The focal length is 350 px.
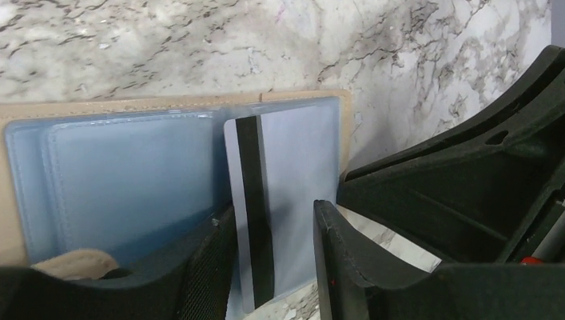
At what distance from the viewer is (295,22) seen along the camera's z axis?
16.6cm

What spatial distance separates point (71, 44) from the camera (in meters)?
0.11

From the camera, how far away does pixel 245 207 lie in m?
0.15

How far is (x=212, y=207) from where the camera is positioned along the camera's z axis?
5.73 inches

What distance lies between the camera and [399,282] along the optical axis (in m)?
0.07

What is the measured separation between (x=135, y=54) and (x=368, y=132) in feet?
0.46

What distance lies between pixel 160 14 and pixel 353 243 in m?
0.10

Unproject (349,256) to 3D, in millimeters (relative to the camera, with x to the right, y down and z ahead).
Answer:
(16, 24, 84)

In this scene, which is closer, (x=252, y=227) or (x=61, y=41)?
(x=61, y=41)

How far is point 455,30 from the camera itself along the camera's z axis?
0.27 m

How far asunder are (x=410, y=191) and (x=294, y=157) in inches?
2.25

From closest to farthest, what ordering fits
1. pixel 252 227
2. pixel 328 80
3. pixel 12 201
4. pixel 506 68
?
pixel 12 201 → pixel 252 227 → pixel 328 80 → pixel 506 68

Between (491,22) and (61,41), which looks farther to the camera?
(491,22)

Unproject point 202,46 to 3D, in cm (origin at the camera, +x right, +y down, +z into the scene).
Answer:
(-3.1, -4.5, 13.7)

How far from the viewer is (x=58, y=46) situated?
10.8 cm

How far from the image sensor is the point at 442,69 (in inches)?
10.33

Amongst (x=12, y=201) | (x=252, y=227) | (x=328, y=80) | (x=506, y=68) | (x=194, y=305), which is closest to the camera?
(x=194, y=305)

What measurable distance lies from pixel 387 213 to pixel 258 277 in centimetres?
7.0

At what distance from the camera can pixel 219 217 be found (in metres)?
0.12

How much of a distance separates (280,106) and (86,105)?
0.08 m

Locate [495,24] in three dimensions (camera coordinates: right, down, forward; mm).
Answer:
(202, -128, 320)

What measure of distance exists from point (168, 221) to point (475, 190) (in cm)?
12.8

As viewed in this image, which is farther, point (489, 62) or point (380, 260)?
point (489, 62)
